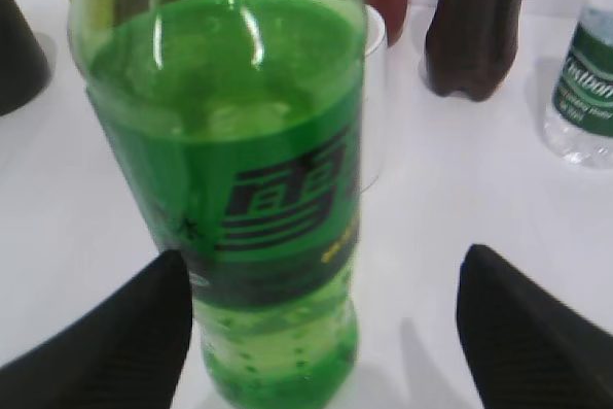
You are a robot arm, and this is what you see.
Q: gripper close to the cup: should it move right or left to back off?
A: left
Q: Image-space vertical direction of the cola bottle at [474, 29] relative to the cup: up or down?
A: up
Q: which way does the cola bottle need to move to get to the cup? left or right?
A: left
